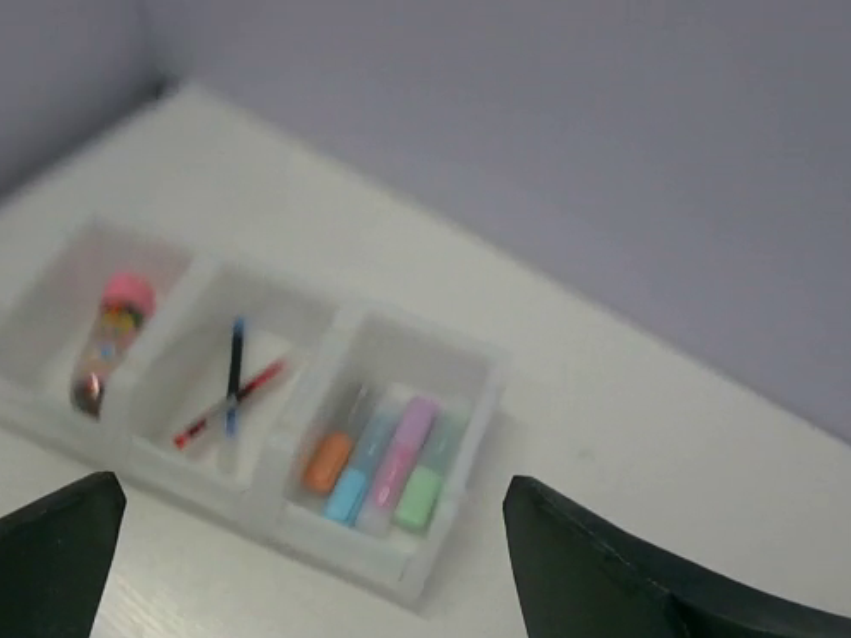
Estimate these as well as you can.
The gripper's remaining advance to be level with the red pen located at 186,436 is nine inches.
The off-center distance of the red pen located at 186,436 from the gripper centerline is four inches to the left.
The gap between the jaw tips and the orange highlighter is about fourteen inches.
